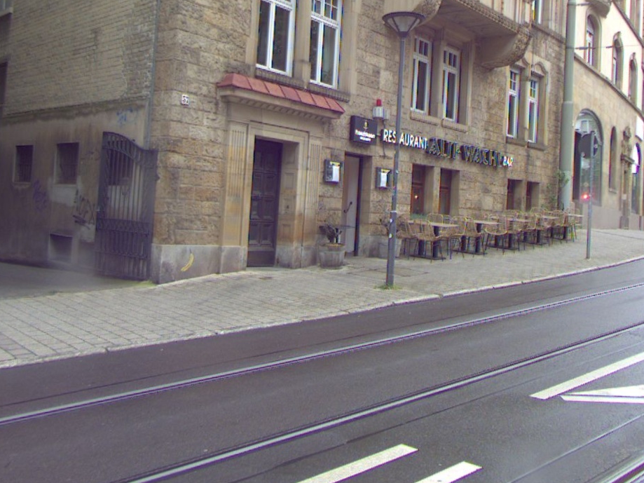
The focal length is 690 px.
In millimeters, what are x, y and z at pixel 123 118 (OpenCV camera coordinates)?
(-3292, -1953, 11161)

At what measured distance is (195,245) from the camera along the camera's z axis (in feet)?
36.4

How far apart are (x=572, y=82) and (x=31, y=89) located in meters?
18.1

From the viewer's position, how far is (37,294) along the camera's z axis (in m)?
8.82

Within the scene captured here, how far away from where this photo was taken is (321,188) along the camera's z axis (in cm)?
1354

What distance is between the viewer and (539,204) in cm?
2049

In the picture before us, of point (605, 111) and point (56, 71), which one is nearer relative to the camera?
point (56, 71)

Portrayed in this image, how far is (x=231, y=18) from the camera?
446 inches

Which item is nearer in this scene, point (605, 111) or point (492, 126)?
point (492, 126)

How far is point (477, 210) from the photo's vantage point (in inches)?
689

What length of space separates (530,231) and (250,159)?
10.4 meters

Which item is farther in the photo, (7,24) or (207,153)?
(7,24)

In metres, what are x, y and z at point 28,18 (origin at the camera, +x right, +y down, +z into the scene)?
(-6.27, -4.56, 14.05)

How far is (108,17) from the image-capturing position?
462 inches

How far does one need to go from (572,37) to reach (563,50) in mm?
2238

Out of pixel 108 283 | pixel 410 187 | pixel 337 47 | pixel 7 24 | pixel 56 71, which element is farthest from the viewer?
pixel 410 187

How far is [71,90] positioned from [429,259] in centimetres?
775

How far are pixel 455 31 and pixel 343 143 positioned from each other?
5.57 m

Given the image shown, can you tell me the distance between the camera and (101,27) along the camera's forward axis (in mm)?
11944

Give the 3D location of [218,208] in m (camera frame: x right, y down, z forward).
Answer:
(-1.74, -0.53, 11.44)

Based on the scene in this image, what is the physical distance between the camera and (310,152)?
13115 millimetres

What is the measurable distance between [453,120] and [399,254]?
4461 millimetres

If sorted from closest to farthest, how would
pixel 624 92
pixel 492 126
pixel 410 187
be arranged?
pixel 410 187, pixel 492 126, pixel 624 92
